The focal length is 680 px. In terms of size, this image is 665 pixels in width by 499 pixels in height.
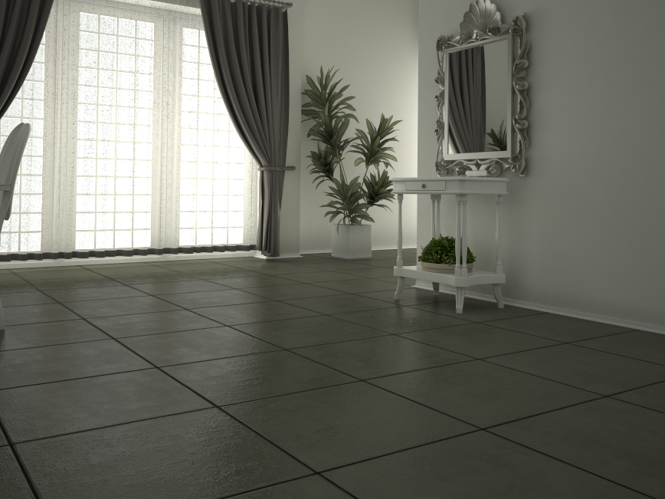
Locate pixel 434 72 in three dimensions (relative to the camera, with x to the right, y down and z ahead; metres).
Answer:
(0.75, -1.30, 4.85)

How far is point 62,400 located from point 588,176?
2937mm

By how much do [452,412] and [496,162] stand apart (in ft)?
8.21

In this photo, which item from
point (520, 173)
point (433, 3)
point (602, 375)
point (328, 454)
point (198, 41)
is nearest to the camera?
point (328, 454)

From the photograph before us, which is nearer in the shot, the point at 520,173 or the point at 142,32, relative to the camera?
the point at 520,173

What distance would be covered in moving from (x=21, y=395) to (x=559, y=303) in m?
2.93

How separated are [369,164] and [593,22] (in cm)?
385

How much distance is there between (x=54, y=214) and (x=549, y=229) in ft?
13.6

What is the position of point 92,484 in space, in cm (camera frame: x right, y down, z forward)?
(-58, 56, 170)

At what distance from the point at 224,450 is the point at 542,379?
1.31 m

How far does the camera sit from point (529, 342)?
3.28m

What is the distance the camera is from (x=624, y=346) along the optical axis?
3214 millimetres

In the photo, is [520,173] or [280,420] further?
[520,173]

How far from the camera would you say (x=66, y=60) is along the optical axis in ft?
19.1

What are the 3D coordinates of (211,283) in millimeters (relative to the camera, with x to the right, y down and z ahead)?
(-917, 255, 5183)

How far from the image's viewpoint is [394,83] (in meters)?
8.26

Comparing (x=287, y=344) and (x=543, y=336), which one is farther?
(x=543, y=336)

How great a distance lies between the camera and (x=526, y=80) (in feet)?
13.6

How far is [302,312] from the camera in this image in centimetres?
402

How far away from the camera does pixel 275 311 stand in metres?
4.04

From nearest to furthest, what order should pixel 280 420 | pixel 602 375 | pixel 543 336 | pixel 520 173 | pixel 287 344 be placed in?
pixel 280 420 → pixel 602 375 → pixel 287 344 → pixel 543 336 → pixel 520 173

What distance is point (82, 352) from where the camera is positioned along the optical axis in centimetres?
300

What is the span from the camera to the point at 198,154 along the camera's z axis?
6606mm
